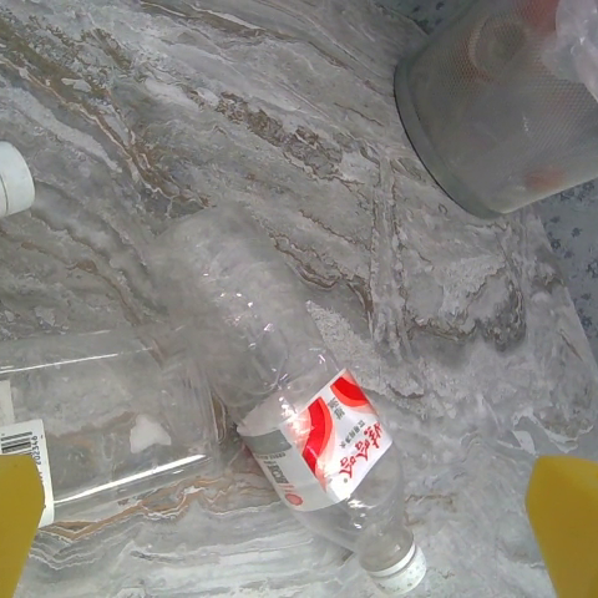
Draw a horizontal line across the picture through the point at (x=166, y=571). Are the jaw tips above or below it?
above

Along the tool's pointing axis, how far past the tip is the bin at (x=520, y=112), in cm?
37.2 centimeters

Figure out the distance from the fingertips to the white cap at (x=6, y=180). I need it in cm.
17.2 centimeters

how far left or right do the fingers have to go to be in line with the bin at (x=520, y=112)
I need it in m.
right: 0.201 meters

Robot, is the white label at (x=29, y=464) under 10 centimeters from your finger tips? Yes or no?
yes

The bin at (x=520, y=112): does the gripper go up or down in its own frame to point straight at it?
up

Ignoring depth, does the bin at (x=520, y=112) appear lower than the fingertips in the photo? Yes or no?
no

